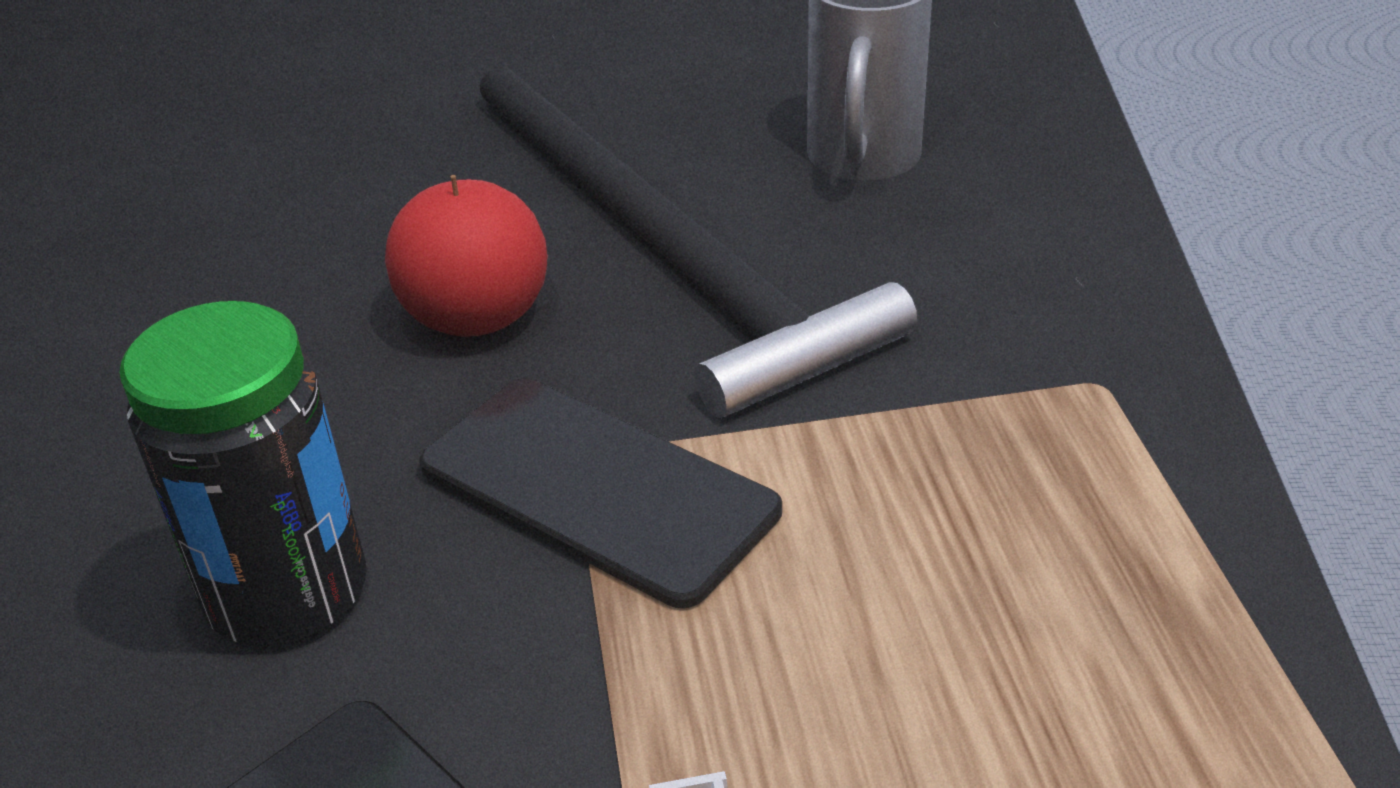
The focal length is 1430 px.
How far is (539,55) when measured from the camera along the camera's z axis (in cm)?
95.0

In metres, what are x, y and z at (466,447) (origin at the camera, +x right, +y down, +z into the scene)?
(-0.104, 0.024, 0.633)

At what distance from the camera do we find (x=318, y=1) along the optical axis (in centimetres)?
103.0

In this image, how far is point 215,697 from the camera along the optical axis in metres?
0.543

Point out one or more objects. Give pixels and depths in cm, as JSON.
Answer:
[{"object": "mug", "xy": [870, 83], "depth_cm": 77.4}]

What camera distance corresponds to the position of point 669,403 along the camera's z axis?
2.189 ft

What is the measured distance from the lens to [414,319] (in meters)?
0.726

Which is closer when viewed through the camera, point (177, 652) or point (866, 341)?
point (177, 652)

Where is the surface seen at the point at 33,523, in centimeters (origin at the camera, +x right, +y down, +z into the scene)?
(-29.0, 5.6, 62.1)

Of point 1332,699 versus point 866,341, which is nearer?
point 1332,699

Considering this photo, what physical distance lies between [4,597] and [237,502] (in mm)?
153

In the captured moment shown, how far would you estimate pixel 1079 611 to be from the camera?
55.7 centimetres

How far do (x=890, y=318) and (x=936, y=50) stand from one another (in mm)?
325

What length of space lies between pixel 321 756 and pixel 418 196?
0.942 feet

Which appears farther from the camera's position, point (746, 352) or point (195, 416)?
point (746, 352)

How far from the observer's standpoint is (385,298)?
0.741 meters

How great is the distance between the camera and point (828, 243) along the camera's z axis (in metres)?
0.765

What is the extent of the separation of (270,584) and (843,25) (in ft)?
1.381
